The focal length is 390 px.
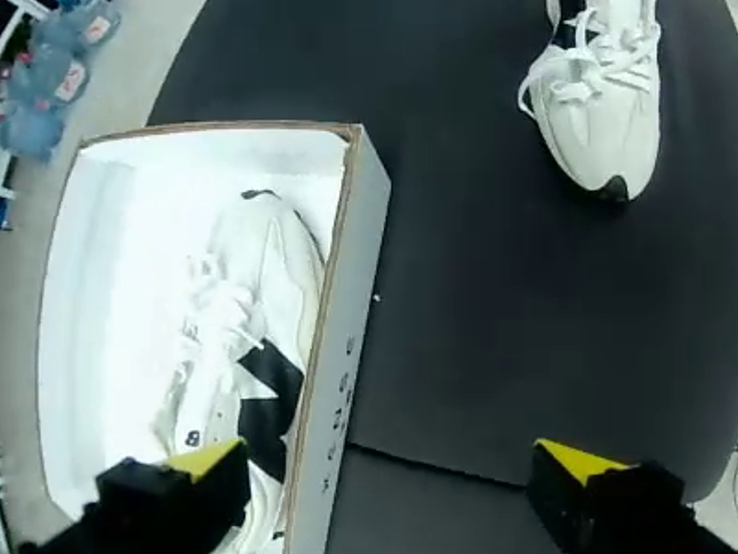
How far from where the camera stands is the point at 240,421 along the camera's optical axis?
227 millimetres

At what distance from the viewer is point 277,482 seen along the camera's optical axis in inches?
9.62

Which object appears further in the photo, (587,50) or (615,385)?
(615,385)

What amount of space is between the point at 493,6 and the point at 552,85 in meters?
0.159

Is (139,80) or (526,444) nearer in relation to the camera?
(526,444)

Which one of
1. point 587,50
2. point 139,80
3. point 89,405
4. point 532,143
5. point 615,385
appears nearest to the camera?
point 587,50

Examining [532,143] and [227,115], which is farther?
[227,115]

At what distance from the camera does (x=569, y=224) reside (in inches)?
11.09

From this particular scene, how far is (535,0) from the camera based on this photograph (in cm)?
30.8

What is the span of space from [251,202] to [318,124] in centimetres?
8.4

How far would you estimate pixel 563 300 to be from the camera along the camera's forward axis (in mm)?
276

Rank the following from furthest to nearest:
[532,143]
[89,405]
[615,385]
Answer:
[89,405] > [532,143] > [615,385]

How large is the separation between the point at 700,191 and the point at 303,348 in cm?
37.6

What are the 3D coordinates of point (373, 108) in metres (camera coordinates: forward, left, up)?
(0.327, -0.003, 0.152)

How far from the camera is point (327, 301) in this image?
0.208m

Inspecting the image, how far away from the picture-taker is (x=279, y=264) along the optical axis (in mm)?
267

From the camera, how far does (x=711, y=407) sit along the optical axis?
0.233m

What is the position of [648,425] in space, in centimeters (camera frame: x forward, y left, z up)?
(24.7, -23.5, -12.0)

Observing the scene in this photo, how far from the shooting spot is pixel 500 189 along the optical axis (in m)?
0.296

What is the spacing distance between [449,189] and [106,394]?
1.351 ft

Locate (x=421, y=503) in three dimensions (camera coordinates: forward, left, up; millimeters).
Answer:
(280, -42, -186)

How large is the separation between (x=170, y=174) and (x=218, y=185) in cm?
6.9

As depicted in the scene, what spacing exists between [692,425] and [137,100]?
2.273 feet
